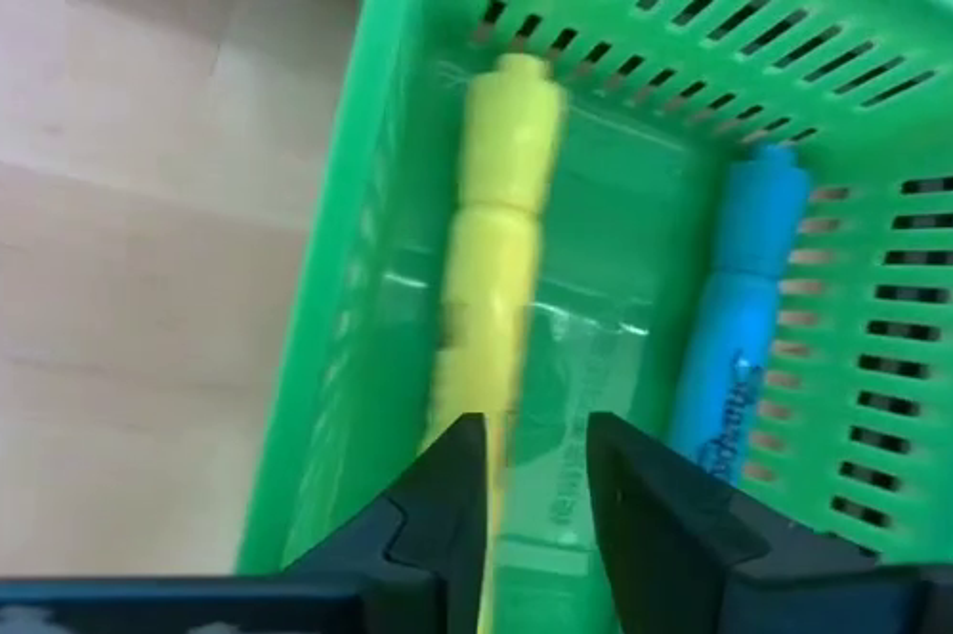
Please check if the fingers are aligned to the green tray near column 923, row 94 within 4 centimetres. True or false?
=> False.
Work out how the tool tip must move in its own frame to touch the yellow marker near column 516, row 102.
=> Left 0.5 centimetres, up 5.6 centimetres, forward 2.7 centimetres.
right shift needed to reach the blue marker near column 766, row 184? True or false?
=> True.
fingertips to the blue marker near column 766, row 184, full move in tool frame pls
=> Right 4.9 centimetres, up 4.0 centimetres, forward 4.1 centimetres.
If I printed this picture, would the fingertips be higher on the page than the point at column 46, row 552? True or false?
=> True.
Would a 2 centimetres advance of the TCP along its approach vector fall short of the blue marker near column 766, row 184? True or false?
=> True.
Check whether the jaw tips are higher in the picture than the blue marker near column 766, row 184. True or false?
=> False.
